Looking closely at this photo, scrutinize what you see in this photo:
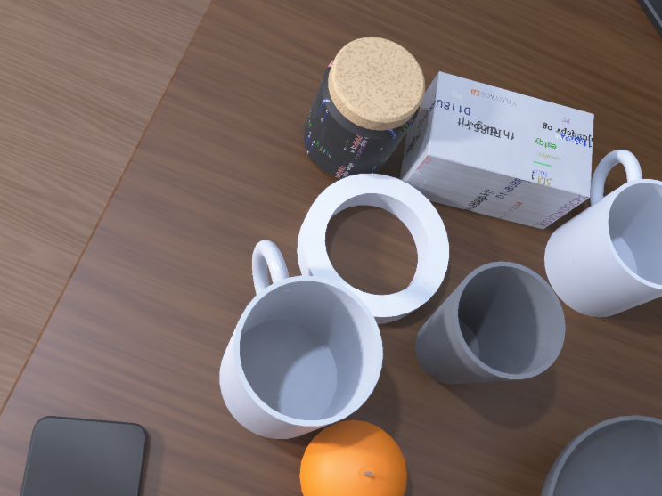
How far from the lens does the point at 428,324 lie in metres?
0.50

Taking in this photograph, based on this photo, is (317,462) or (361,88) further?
(361,88)

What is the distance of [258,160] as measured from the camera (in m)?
0.55

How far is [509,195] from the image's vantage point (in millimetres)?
533

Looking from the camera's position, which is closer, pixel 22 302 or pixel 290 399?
pixel 290 399

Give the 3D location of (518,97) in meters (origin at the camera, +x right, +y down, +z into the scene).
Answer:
(0.134, -0.108, 0.527)

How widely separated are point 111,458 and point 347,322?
0.552 ft

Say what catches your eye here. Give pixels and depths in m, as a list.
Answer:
- cup (493, 328): 0.512 m
- mug (298, 353): 0.503 m
- jar (363, 107): 0.467 m
- box (498, 152): 0.509 m

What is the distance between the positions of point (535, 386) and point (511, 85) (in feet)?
0.82

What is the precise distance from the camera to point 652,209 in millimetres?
542

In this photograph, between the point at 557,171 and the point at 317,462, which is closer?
the point at 317,462

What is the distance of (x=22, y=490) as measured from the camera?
43.7 cm

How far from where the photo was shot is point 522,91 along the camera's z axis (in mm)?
616

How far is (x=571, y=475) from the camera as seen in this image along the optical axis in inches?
20.18

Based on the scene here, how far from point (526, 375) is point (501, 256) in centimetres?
15.2

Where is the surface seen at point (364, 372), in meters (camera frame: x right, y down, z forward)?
(0.020, 0.073, 0.429)

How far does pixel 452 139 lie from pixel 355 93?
0.08 meters

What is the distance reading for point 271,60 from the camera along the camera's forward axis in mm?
574
